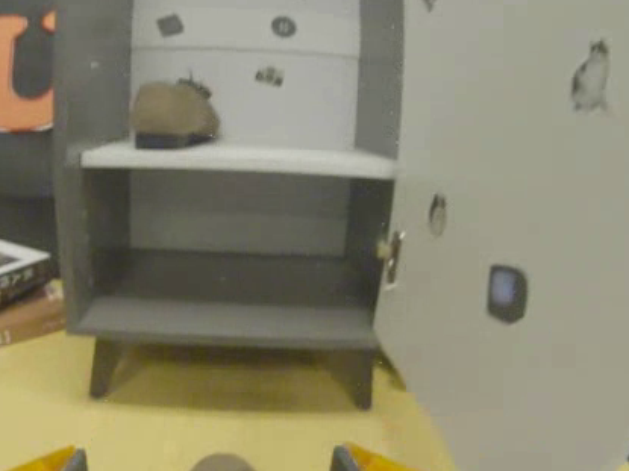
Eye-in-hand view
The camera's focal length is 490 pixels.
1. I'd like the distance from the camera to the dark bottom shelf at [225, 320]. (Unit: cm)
Around 56.2cm.
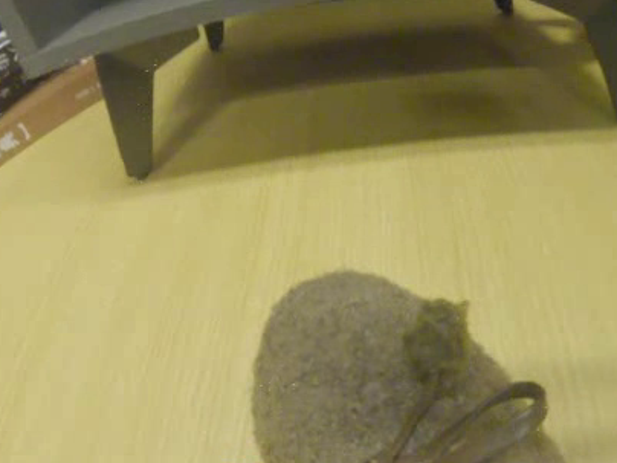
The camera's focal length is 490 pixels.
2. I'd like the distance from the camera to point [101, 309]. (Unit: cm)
Around 24.8cm.
